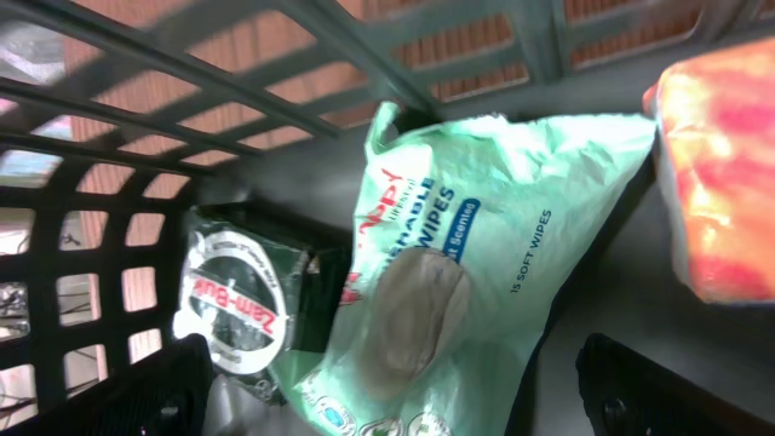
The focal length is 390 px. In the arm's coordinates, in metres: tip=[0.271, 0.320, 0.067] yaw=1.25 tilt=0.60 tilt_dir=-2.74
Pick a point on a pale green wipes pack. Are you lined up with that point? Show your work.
Pale green wipes pack: at (491, 193)
Spot straight below the gripper: (406, 342)
Error right in the picture: about 0.021 m
Error up in the picture: about 0.041 m
Picture right, in the arm's axes = (cos(yaw), sin(yaw)) = (cos(1.25), sin(1.25)) = (0.315, 0.949)
Picture up, in the arm's axes = (-sin(yaw), cos(yaw)) = (-0.949, 0.315)
Move = error right * picture right + error up * picture up = 0.021 * (0.315, 0.949) + 0.041 * (-0.949, 0.315) = (-0.032, 0.033) m
New position = tip + move = (0.271, 0.320) + (-0.032, 0.033) = (0.239, 0.353) m
Distance to move = sqrt((-0.032)^2 + 0.033^2) = 0.046 m
Lined up (within 0.02 m)? 0.046 >= 0.02, so no
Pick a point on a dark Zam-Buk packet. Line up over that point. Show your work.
Dark Zam-Buk packet: at (264, 270)
Spot straight below the gripper: (406, 342)
Error right in the picture: about -0.062 m
Error up in the picture: about 0.014 m
Picture right, in the arm's axes = (cos(yaw), sin(yaw)) = (cos(1.25), sin(1.25)) = (0.315, 0.949)
Picture up, in the arm's axes = (-sin(yaw), cos(yaw)) = (-0.949, 0.315)
Move = error right * picture right + error up * picture up = -0.062 * (0.315, 0.949) + 0.014 * (-0.949, 0.315) = (-0.033, -0.054) m
New position = tip + move = (0.271, 0.320) + (-0.033, -0.054) = (0.238, 0.266) m
Distance to move = sqrt((-0.033)^2 + (-0.054)^2) = 0.063 m
Already lined up (within 0.02 m)? 0.063 >= 0.02, so no
